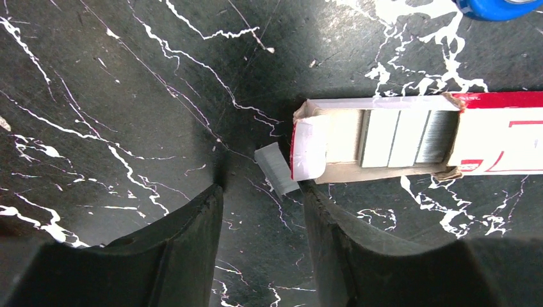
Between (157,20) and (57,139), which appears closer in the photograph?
(157,20)

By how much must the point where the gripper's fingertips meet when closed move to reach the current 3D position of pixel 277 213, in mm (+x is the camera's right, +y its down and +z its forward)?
(9, 16, 14)

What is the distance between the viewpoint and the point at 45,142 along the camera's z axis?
12.7 centimetres

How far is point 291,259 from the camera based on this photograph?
192 millimetres

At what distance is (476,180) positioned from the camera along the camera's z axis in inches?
6.07

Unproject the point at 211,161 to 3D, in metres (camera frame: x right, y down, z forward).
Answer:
(-0.027, 0.003, 0.138)

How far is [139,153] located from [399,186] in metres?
0.138

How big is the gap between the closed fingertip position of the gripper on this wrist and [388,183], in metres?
0.070

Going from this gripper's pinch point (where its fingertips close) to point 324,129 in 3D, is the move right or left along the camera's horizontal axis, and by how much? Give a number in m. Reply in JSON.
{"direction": "right", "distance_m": 0.027}

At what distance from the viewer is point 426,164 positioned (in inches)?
5.28

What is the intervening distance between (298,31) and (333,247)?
77 mm

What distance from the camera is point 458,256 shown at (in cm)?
3.4

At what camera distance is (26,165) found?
0.135 meters

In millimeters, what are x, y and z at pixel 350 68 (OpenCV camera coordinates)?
(34, -36, 113)

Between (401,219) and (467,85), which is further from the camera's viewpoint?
(401,219)

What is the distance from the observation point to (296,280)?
0.683ft

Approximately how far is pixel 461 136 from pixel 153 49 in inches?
4.97

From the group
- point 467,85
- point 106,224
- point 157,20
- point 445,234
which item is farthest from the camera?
point 445,234

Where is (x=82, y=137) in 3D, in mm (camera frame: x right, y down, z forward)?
(-85, -9, 126)

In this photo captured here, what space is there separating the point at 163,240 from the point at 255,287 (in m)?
0.160

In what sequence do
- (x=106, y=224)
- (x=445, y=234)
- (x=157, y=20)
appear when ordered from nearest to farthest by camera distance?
(x=157, y=20) < (x=106, y=224) < (x=445, y=234)

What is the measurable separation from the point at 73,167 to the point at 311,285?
180mm

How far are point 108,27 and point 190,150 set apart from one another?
5.9cm

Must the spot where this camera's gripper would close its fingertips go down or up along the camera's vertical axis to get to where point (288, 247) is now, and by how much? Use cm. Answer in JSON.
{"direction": "down", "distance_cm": 4.3}

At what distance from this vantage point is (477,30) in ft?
0.348

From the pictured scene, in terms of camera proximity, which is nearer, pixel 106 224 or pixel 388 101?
pixel 388 101

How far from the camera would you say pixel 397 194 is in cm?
15.8
